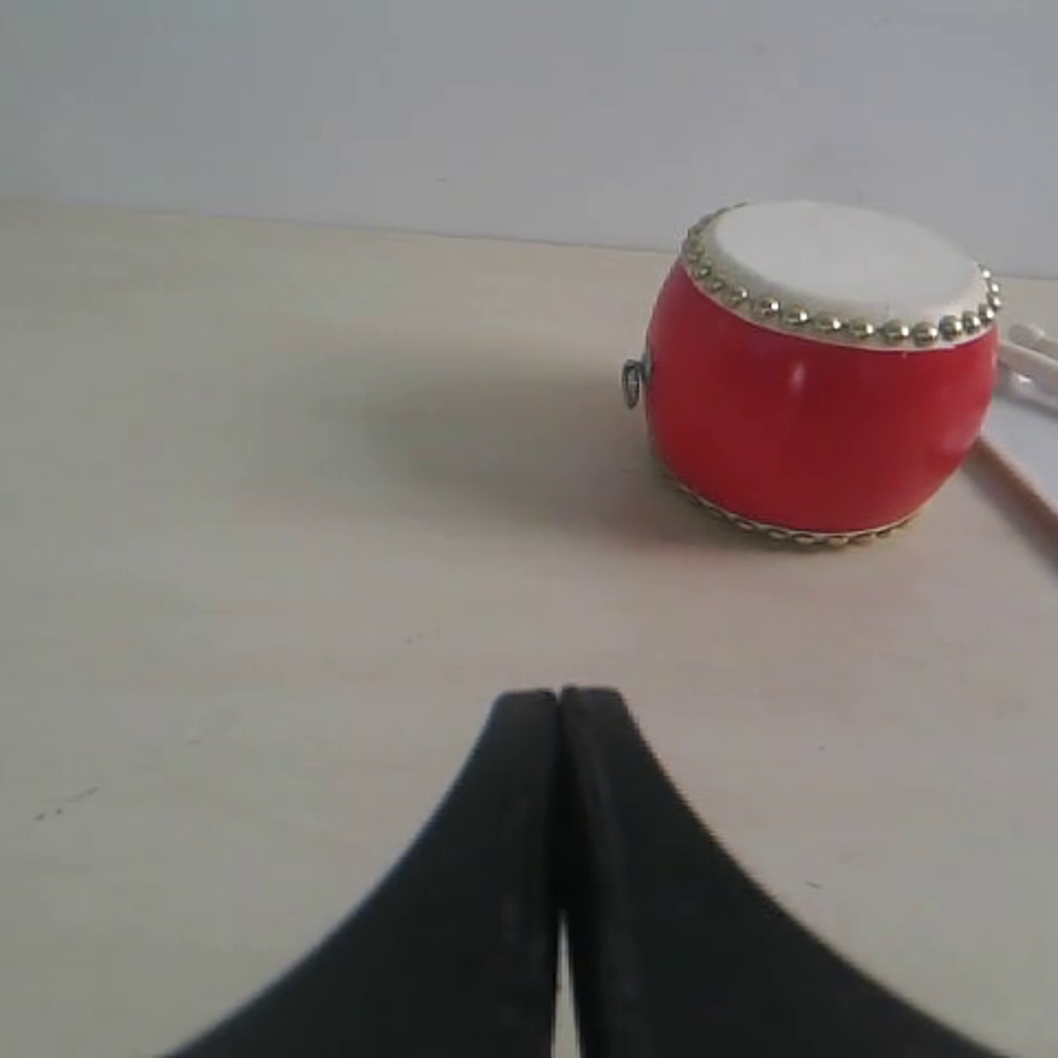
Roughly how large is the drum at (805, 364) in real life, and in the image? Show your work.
Actual size: about 13.3 cm
Opposite edges: (659, 293), (972, 445)
Apparent size = sqrt((972 - 659)^2 + (445 - 293)^2) = 348 px
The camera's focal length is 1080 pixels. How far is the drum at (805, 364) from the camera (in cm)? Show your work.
Distance = focal length * actual size / apparent size = 1080 * 13.3 / 348 = 41.3 cm
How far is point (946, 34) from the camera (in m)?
0.601
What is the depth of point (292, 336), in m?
0.546
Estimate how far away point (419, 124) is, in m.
0.629
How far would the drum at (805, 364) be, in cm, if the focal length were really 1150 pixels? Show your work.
Distance = focal length * actual size / apparent size = 1150 * 13.3 / 348 = 44.0 cm
